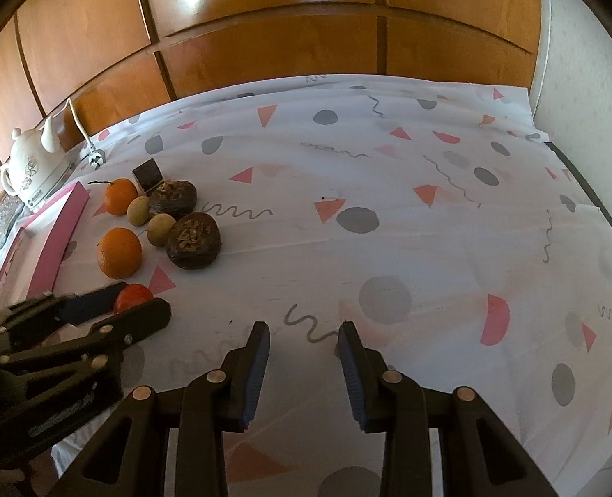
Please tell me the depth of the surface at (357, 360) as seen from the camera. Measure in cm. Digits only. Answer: 8.4
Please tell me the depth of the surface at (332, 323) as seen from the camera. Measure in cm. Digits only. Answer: 13.2
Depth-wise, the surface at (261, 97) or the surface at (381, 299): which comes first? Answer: surface at (381, 299)
